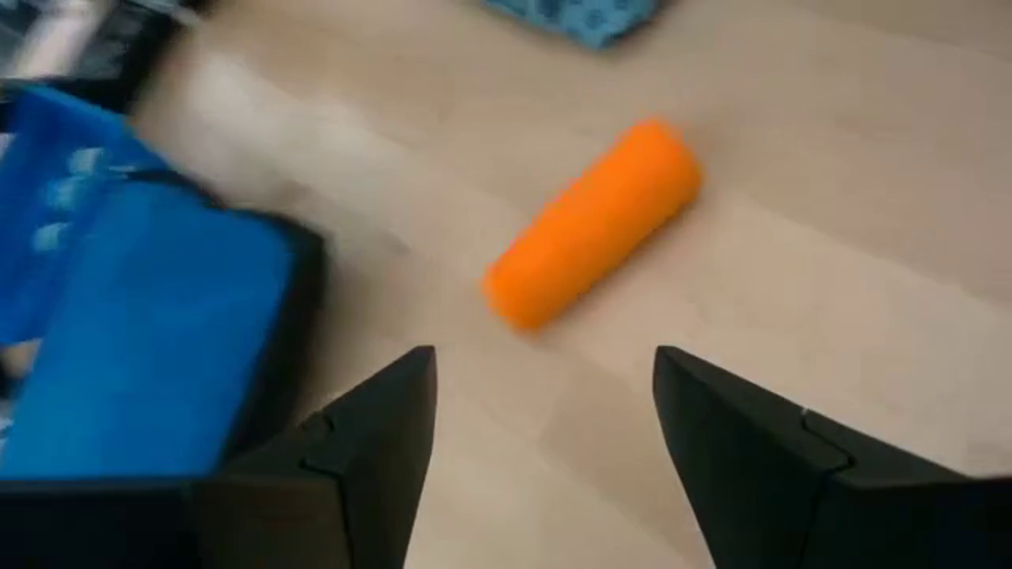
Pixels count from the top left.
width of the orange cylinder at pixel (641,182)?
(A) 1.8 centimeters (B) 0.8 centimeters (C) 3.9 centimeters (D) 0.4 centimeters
C
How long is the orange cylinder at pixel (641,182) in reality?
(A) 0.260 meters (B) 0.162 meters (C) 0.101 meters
C
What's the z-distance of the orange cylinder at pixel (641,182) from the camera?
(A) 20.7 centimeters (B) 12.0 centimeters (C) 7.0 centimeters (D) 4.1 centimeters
A
